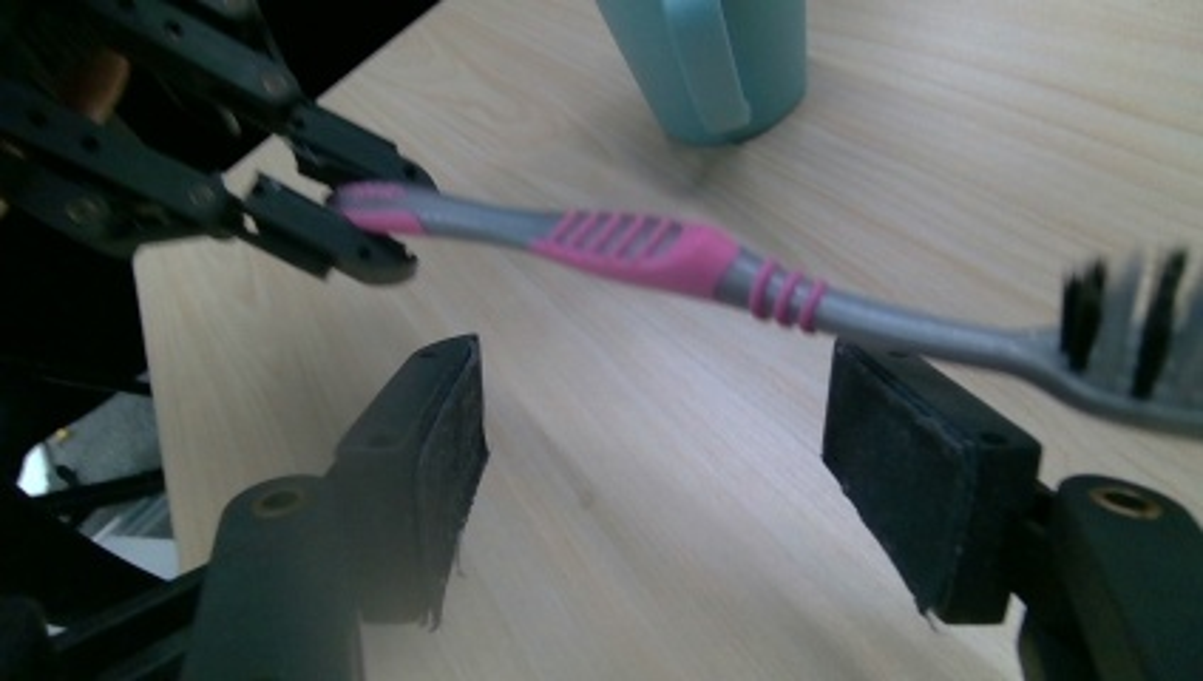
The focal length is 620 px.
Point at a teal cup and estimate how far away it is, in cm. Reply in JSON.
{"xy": [713, 49], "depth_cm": 19.3}
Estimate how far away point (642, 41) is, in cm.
23.5
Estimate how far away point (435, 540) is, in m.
0.075
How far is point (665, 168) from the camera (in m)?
0.276
